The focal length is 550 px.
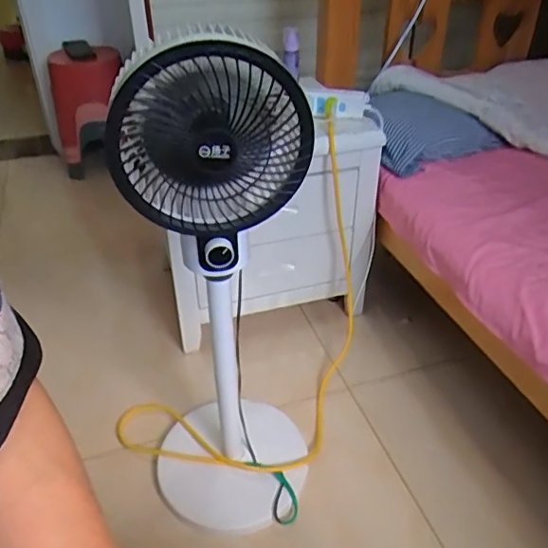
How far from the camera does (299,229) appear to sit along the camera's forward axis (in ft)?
3.845

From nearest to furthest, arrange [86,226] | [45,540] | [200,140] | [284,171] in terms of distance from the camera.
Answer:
[45,540], [200,140], [284,171], [86,226]

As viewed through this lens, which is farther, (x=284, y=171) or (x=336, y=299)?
(x=336, y=299)

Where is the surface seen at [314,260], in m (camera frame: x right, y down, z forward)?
(0.090, -0.031, 1.215)

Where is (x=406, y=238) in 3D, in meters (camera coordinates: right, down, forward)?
(0.266, -0.071, 1.097)

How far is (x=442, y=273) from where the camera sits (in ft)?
3.295

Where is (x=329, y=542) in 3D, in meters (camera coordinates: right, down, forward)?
(0.095, 0.459, 0.932)

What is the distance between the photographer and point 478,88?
1.164 meters

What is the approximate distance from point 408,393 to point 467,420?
13.0cm

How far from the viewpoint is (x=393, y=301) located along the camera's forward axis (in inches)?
54.90

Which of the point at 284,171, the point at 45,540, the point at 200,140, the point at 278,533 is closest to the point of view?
the point at 45,540

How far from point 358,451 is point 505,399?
300 millimetres

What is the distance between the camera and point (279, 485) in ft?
3.227

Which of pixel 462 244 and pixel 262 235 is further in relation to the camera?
pixel 262 235

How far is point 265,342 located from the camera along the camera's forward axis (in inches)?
53.25

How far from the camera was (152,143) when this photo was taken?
597 mm

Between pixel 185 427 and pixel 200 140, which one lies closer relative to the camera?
pixel 200 140

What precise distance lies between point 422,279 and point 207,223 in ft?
1.875

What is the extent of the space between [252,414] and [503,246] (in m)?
0.567

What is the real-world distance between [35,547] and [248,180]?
17.36 inches

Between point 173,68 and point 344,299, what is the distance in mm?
868

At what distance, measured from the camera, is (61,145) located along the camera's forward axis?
6.828ft

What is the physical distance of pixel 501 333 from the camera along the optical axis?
0.867 meters
